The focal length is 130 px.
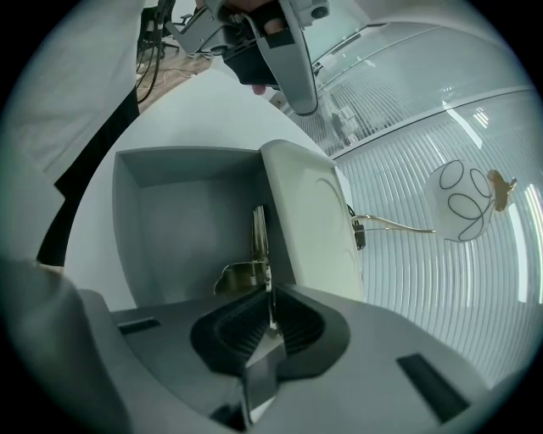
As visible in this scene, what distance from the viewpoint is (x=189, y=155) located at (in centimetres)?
8.2

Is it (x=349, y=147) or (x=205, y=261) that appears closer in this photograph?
(x=205, y=261)

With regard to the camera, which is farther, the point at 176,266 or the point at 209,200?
the point at 209,200

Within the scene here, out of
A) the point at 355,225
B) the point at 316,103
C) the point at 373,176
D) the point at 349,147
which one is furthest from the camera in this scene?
the point at 349,147

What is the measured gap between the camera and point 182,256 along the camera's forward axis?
0.105 meters

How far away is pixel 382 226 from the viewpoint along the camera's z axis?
36.2 cm

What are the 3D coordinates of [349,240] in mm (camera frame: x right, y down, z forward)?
(119, 34, 178)

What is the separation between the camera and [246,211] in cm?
15.7

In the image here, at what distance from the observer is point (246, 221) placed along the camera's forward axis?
154mm

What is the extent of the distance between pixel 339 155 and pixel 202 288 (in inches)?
30.01

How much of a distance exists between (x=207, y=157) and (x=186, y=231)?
0.073 meters

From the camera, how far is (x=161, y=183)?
101 mm

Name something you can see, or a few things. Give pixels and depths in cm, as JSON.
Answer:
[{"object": "raised lid", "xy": [316, 223], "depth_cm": 13.3}]

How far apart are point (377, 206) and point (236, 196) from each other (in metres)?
0.498

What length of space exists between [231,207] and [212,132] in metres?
0.118

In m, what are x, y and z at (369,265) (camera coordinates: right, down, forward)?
(0.323, 0.160, 0.354)

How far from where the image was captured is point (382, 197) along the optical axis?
39.1cm

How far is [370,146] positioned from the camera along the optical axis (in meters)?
0.471
